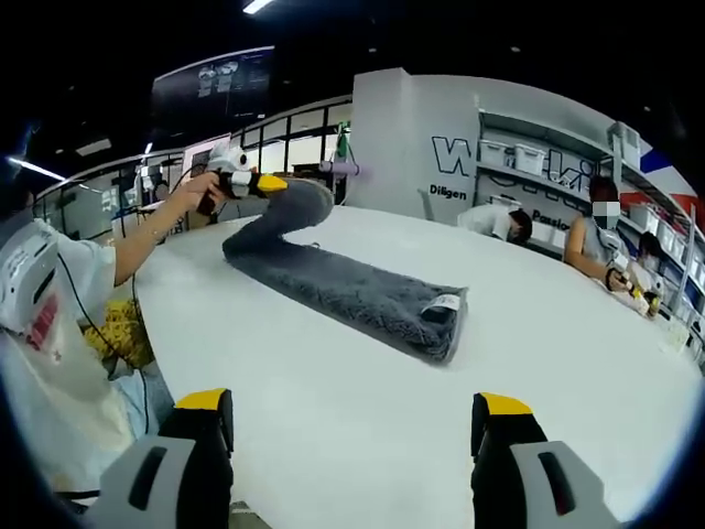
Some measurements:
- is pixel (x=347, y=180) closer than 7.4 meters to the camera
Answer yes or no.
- Yes
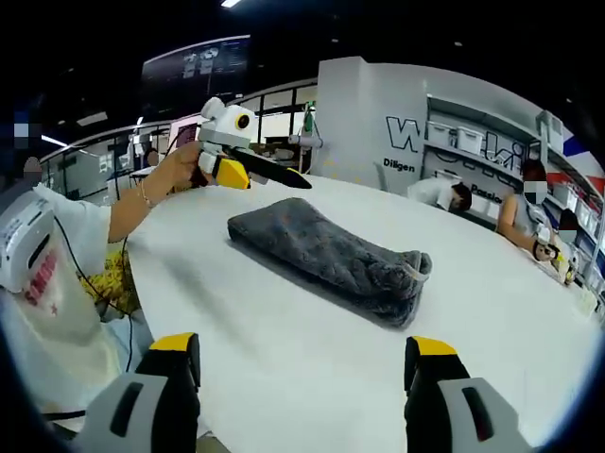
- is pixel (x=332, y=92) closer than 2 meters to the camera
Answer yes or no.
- No
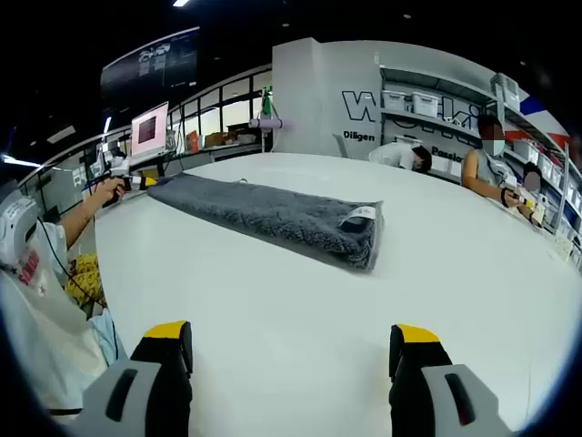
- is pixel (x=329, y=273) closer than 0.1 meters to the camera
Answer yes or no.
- No
